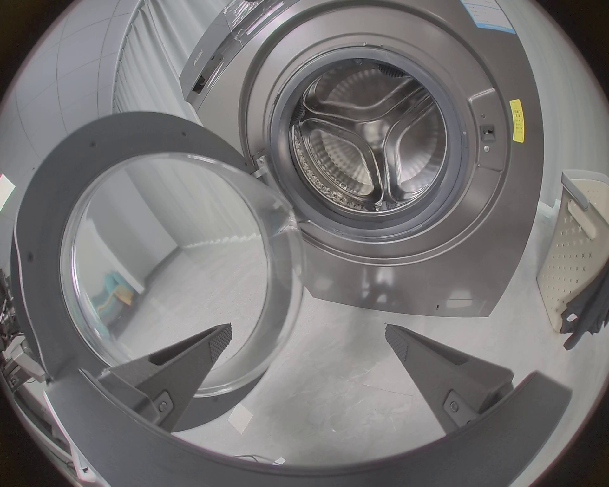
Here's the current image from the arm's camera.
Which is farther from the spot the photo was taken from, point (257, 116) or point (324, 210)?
point (324, 210)
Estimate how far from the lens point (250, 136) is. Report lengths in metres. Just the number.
0.287
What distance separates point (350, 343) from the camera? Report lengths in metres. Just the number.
0.450
